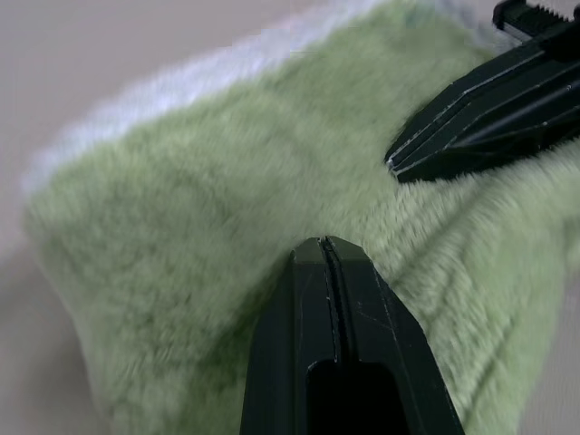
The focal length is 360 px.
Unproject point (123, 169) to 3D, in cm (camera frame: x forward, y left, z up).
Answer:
(8.7, 4.1, 1.2)

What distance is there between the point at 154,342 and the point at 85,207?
1.39 inches

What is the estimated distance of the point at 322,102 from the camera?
0.378ft

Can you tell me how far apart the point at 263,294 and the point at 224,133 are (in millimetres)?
46

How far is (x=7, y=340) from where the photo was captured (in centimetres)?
8.9

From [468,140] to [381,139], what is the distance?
2.6 cm

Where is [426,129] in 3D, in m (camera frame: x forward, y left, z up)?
(0.108, -0.041, 0.027)

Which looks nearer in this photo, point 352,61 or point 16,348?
point 16,348

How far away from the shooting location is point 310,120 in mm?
111

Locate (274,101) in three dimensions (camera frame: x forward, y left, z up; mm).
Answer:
(109, 5, 36)

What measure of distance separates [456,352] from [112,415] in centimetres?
7.1

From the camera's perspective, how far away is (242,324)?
7.9 cm

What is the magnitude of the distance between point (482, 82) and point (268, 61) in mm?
68

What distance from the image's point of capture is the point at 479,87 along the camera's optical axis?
0.359 ft

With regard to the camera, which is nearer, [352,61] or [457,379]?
[457,379]

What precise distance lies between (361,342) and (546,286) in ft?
0.198

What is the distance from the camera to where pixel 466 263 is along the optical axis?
0.089 meters

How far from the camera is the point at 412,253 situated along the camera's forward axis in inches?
3.80

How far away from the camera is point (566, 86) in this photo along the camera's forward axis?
102mm

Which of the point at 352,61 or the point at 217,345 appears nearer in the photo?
the point at 217,345

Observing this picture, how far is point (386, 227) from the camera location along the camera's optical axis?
0.335 ft
